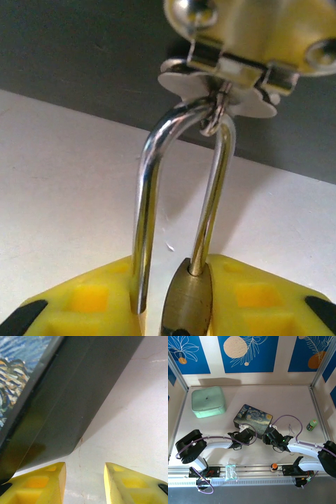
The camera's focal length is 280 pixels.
side offset the brass padlock located at (188, 297):
right 0.4 centimetres
